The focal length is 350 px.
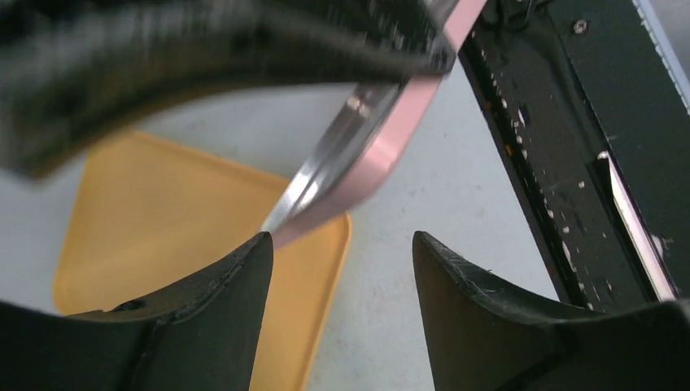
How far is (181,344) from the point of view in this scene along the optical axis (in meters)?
0.065

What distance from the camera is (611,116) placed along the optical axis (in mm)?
278

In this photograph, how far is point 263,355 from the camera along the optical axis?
341 millimetres

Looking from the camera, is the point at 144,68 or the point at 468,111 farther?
the point at 468,111

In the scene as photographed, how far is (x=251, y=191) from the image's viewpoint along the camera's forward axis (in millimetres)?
348

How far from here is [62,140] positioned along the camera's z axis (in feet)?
0.202

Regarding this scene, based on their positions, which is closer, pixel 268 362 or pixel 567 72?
pixel 567 72

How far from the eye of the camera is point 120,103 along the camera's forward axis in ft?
0.214

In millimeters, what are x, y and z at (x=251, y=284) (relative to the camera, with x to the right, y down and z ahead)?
(-31, 28, 112)

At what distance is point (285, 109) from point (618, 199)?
0.983ft

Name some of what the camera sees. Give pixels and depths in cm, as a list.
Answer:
- yellow tray (163, 220): 36.9 cm
- black base rail (561, 155): 28.8 cm

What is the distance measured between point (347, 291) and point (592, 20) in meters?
0.309

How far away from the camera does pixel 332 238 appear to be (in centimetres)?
32.9

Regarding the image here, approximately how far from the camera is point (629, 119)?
275 mm

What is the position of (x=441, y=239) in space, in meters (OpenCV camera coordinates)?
(0.083, 0.039, 0.310)

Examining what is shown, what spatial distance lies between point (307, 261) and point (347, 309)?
0.058 m

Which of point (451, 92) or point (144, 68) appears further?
point (451, 92)

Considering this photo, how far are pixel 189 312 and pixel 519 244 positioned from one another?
0.288m
